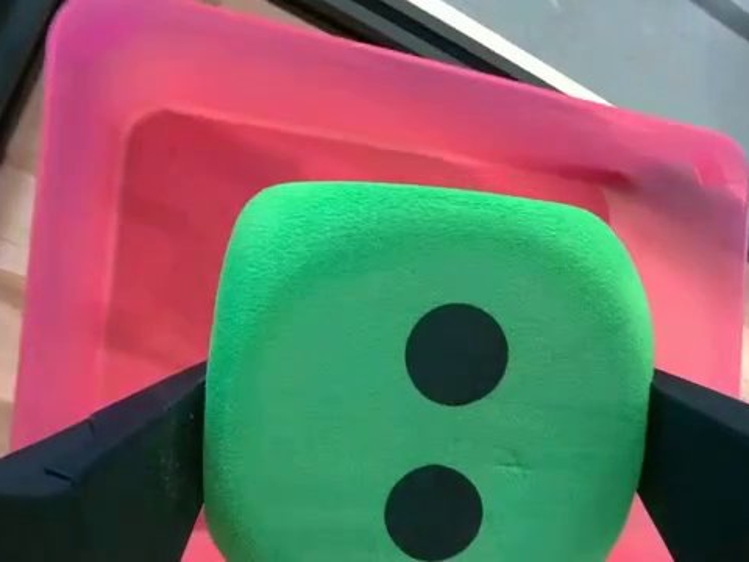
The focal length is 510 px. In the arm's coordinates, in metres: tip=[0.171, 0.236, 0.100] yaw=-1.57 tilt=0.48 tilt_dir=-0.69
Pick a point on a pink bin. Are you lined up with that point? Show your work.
Pink bin: pixel (105, 188)
Going straight down, the gripper lands at: (419, 373)
Error right in the picture ≈ -0.081 m
Error up in the picture ≈ 0.058 m
Picture right, in the arm's axes = (cos(yaw), sin(yaw)) = (cos(-1.57), sin(-1.57)) = (0.001, -1.000)
Picture up, in the arm's axes = (-sin(yaw), cos(yaw)) = (1.000, 0.001)
Move = error right × picture right + error up × picture up = -0.081 × (0.001, -1.000) + 0.058 × (1.000, 0.001) = (0.058, 0.081) m
New position = tip + move = (0.171, 0.236) + (0.058, 0.081) = (0.229, 0.317) m
Distance to move = √(0.058² + 0.081²) = 0.100 m
Lined up (within 0.02 m)? 0.100 ≥ 0.02, so no
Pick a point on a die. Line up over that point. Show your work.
Die: pixel (426, 412)
Going straight down, the gripper lands at: (419, 373)
Error right in the picture ≈ -0.011 m
Error up in the picture ≈ -0.002 m
Picture right, in the arm's axes = (cos(yaw), sin(yaw)) = (cos(-1.57), sin(-1.57)) = (0.001, -1.000)
Picture up, in the arm's axes = (-sin(yaw), cos(yaw)) = (1.000, 0.001)
Move = error right × picture right + error up × picture up = -0.011 × (0.001, -1.000) + (-0.002) × (1.000, 0.001) = (-0.002, 0.011) m
New position = tip + move = (0.171, 0.236) + (-0.002, 0.011) = (0.169, 0.247) m
Distance to move = √((-0.002)² + 0.011²) = 0.011 m
Lined up before the move (within 0.02 m)? 0.011 < 0.02, so yes
